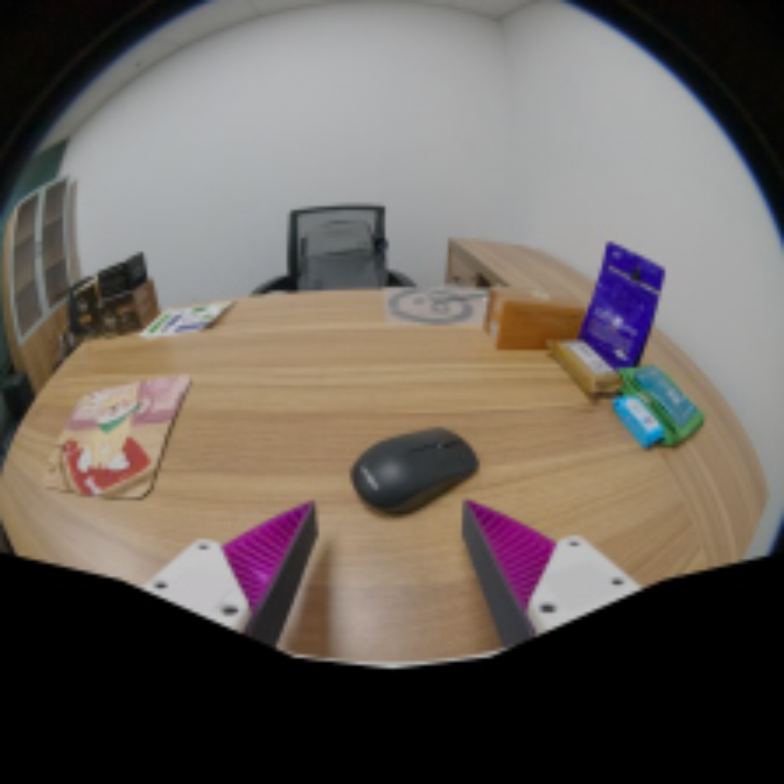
Along the camera's viewing axis, the small dark mouse is 21.7cm out.
The width across the small dark mouse works out to 5.8cm.
